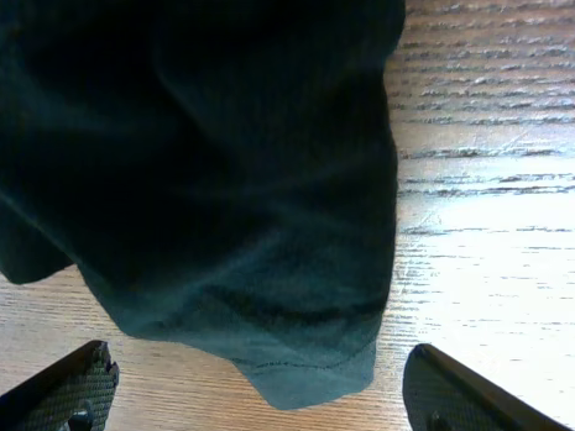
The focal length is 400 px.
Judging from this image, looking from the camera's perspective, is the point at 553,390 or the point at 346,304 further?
the point at 553,390

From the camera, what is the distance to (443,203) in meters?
0.099

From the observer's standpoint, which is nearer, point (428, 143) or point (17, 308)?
point (428, 143)

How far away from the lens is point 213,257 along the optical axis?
0.082 metres

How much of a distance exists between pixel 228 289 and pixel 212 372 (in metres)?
0.067

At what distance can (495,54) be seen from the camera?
0.081 metres

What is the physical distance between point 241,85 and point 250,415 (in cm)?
12.8

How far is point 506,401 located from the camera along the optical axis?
67 mm

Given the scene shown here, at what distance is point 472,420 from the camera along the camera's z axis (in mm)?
70

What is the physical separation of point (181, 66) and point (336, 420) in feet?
0.433

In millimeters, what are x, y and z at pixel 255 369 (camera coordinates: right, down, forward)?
(-9, 44, 114)

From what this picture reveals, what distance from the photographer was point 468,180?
95 millimetres

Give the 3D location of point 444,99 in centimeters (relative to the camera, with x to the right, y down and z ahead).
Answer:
(3.3, -2.4, 8.6)

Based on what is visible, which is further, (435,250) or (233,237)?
(435,250)

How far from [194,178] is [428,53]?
53 mm

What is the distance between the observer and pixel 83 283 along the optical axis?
0.126 meters

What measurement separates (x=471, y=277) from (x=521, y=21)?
0.061m

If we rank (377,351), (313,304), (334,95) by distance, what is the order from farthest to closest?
1. (377,351)
2. (313,304)
3. (334,95)

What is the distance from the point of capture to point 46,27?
7.3 cm

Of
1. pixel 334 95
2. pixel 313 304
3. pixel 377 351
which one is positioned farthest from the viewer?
pixel 377 351

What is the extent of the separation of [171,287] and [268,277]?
2.1 centimetres

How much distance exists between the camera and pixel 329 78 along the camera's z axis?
0.232ft

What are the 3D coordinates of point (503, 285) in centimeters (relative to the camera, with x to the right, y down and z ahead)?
(5.6, 1.9, 10.9)
